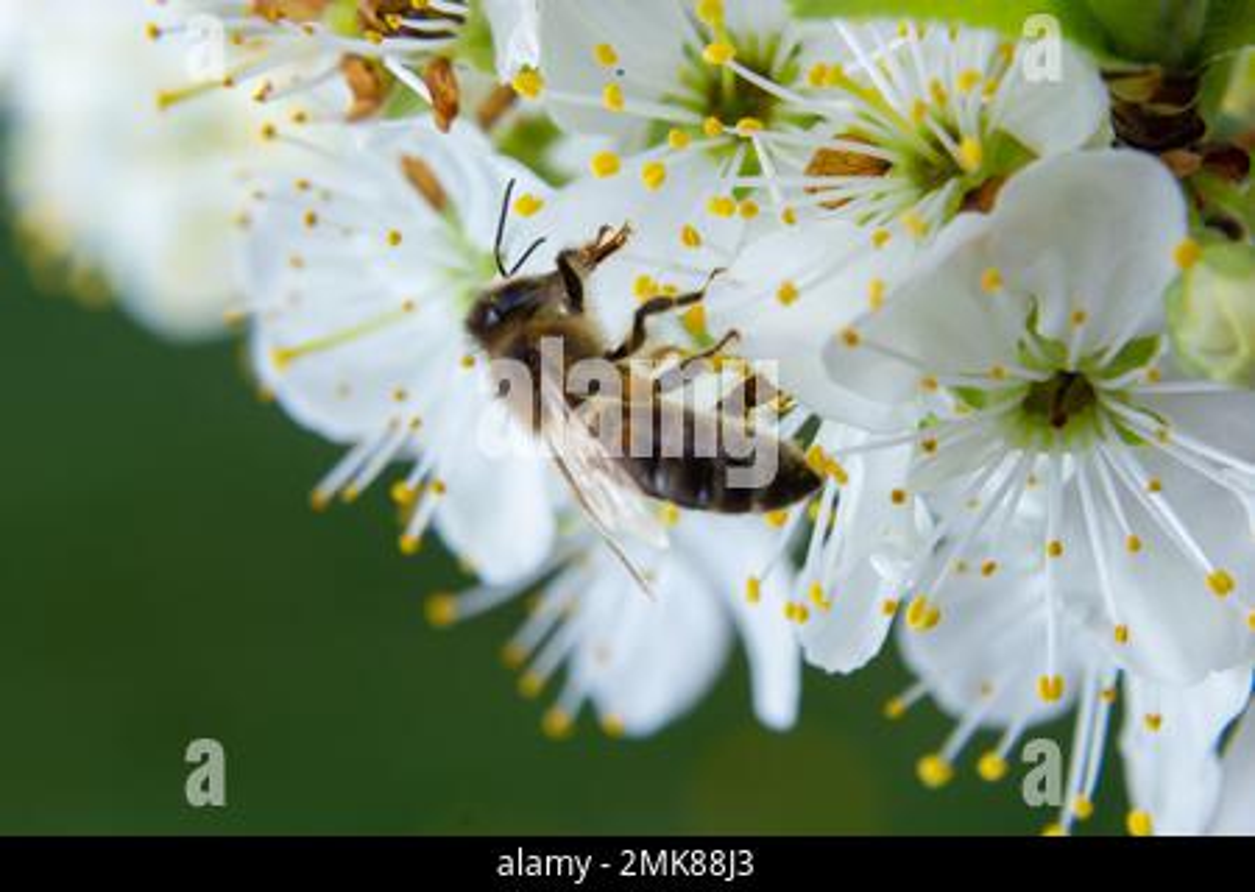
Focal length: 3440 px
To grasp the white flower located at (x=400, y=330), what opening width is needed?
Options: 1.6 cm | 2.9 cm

1.6 cm

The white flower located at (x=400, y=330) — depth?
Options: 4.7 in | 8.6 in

4.7 in

